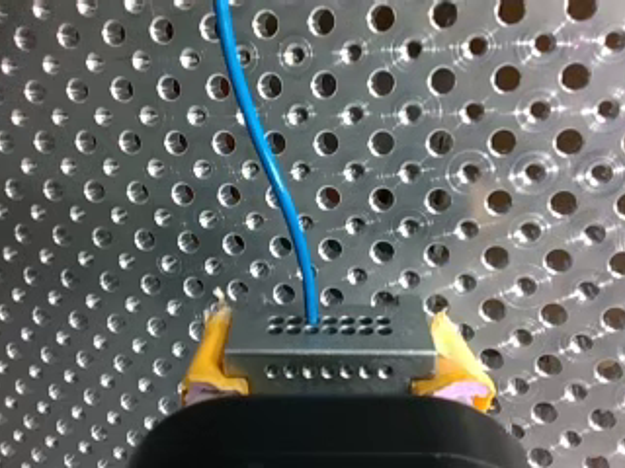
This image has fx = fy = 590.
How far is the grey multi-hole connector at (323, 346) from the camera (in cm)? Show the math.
Physical size ~ 4.3 cm
Edges: (227, 346), (432, 346)
Size in the image = 432 - 227 = 205 px
Distance from the camera = focal length * physical size / size in the image = 590 * 4.3 / 205 = 12.4 cm
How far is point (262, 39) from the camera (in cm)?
20.4
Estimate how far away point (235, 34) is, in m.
0.21
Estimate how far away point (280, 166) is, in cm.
21.8
